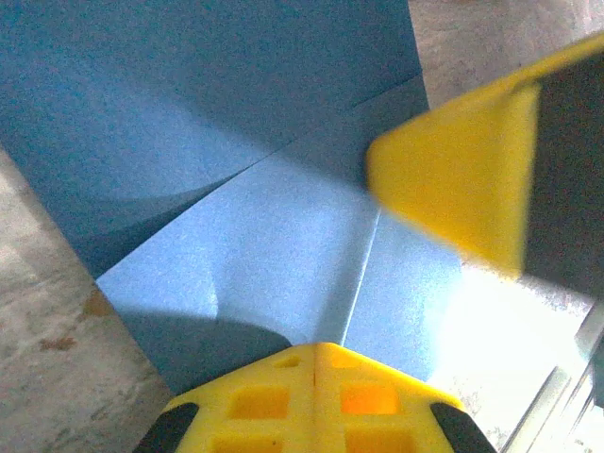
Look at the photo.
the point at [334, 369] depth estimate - 3 inches
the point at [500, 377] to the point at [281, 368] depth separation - 3 inches
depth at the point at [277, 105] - 3 inches
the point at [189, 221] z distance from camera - 3 inches
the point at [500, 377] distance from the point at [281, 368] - 5 inches
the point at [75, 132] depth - 2 inches
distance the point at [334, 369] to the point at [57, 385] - 2 inches
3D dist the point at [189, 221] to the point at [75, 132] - 1 inch
